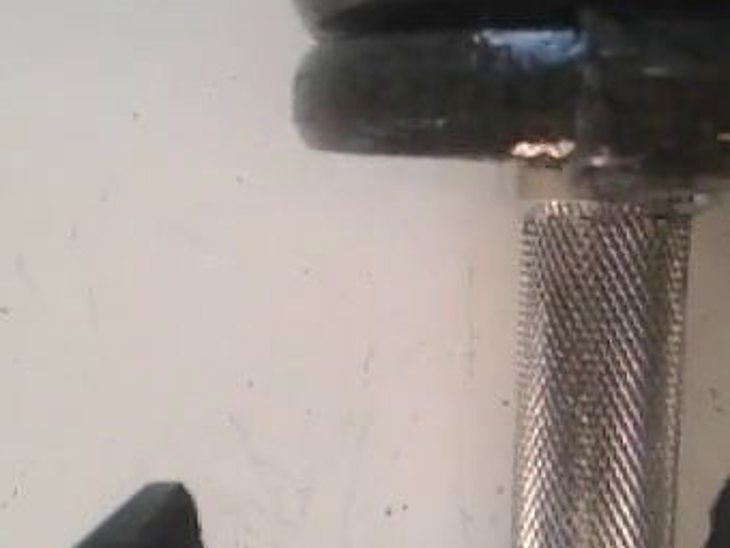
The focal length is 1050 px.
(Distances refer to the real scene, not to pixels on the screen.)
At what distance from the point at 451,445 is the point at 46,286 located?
9.5 cm

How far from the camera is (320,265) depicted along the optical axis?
0.717 ft

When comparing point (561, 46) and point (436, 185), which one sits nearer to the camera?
point (561, 46)

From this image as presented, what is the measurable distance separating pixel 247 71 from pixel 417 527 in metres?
0.100

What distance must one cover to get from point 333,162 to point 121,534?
0.410 feet

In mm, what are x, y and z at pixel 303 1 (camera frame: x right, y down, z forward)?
(-8, -35, 139)

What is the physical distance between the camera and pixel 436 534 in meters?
0.212

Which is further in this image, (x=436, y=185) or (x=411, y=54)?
(x=436, y=185)

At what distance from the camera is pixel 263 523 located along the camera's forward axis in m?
0.224

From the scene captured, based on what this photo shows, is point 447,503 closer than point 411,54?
No

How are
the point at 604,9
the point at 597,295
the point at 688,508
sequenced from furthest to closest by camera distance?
1. the point at 688,508
2. the point at 597,295
3. the point at 604,9

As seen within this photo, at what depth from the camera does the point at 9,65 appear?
0.236 metres

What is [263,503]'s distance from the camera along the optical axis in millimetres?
224

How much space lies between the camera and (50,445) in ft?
0.778

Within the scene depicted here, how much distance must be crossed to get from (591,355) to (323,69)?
0.178 feet

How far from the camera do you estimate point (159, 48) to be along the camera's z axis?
0.226m

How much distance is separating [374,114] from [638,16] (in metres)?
0.034

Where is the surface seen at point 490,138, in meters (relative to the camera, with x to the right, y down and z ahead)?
(0.015, -0.016, 0.124)

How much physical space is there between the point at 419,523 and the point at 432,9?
0.121 m

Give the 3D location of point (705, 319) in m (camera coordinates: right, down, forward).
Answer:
(0.065, 0.009, 0.200)

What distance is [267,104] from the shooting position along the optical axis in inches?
8.69

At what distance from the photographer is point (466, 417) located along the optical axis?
21.0 centimetres

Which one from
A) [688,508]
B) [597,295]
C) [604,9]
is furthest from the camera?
[688,508]
